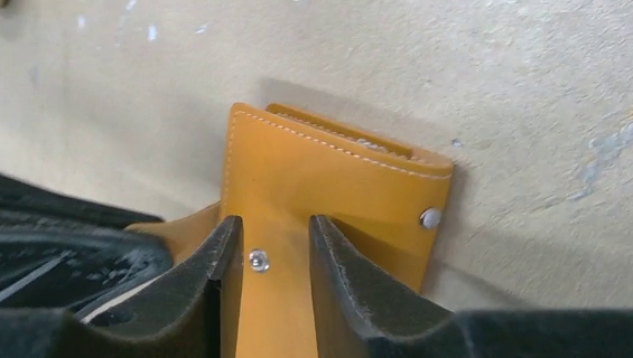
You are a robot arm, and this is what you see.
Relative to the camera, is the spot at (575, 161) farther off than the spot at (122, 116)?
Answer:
no
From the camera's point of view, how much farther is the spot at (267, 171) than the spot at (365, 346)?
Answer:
about 4.3 in
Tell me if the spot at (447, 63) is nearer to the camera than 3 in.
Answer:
no
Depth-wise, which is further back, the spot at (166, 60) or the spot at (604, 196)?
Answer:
the spot at (166, 60)
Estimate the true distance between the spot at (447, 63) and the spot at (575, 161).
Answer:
about 1.6 in
